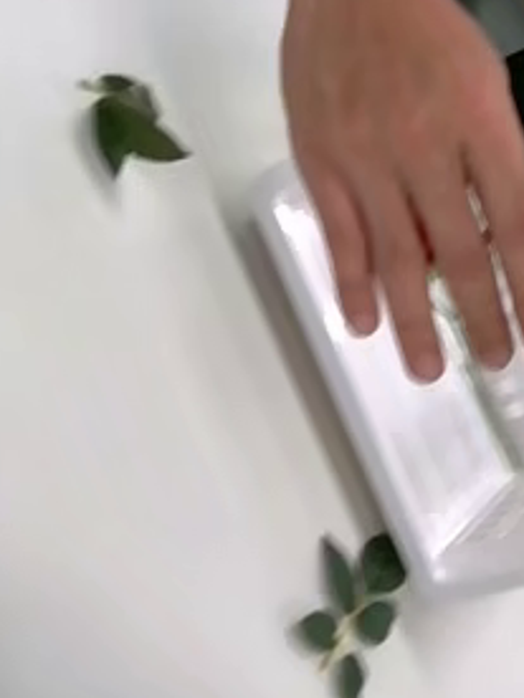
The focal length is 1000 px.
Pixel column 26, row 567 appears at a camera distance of 54.3 centimeters.
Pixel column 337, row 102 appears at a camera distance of 40.5 centimeters.
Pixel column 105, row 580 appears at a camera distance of 57.9 centimeters.
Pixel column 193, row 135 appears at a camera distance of 76.4 centimeters.
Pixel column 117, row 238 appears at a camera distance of 67.0 centimeters.
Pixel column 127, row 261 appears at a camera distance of 67.1 centimeters.
